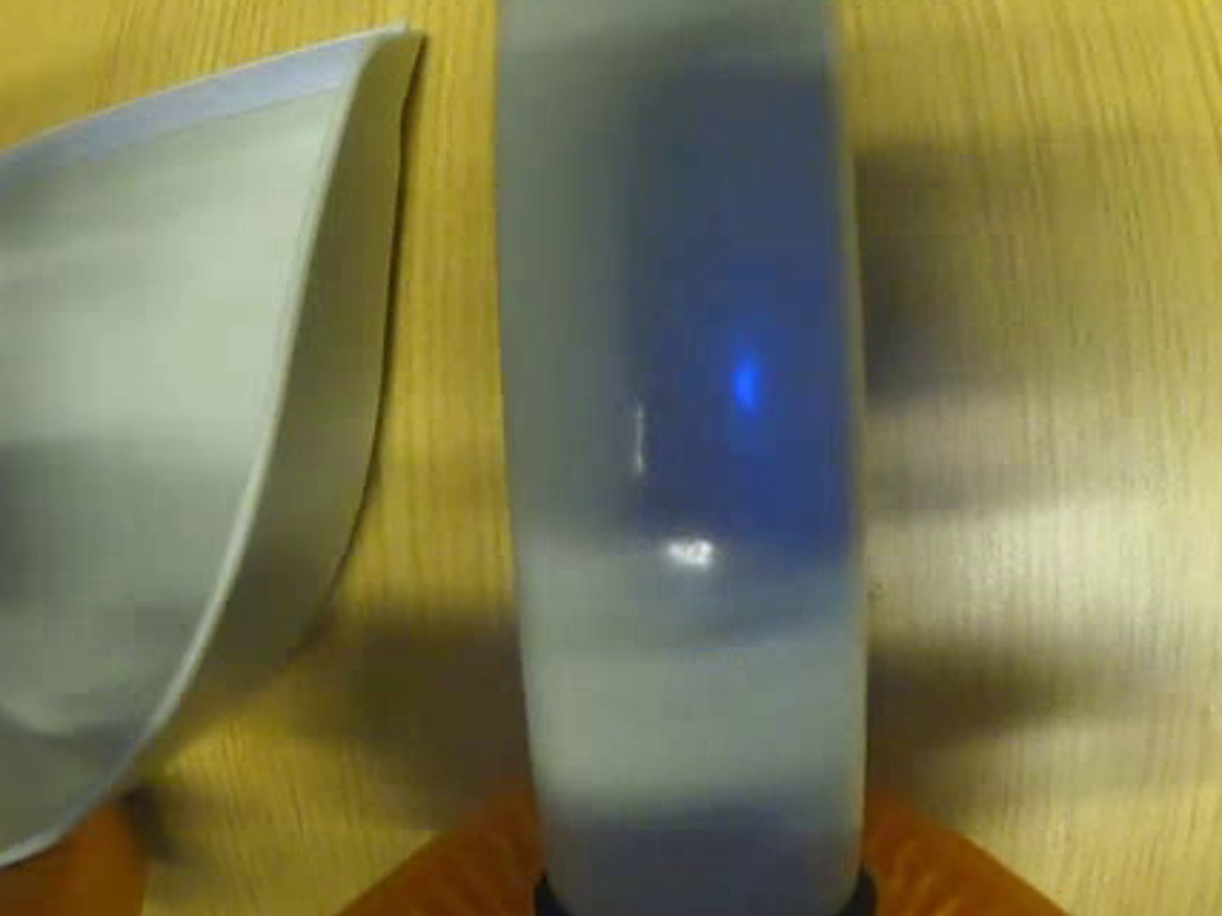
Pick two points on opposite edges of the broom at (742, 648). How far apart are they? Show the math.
True span ≈ 3.5 cm
Edge pixels: (523, 659), (866, 642)
Apparent span = √((866 − 523)² + (659 − 642)²) = 343 px
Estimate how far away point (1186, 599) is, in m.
0.12
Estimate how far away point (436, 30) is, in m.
0.14
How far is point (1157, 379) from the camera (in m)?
0.12
